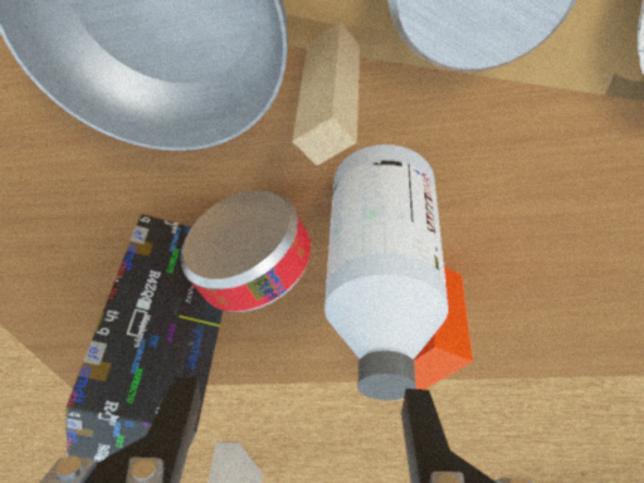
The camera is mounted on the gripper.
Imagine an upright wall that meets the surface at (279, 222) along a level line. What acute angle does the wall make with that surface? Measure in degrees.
0°
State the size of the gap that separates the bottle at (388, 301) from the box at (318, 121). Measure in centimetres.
6.3 cm
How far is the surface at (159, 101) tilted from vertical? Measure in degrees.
43°
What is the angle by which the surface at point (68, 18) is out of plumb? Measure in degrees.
52°
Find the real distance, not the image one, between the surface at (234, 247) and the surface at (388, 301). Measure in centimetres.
11.8 cm
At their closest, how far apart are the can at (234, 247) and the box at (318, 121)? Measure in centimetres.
9.0 cm
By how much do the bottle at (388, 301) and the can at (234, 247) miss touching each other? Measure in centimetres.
1.9 cm
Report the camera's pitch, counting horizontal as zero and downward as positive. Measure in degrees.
41°
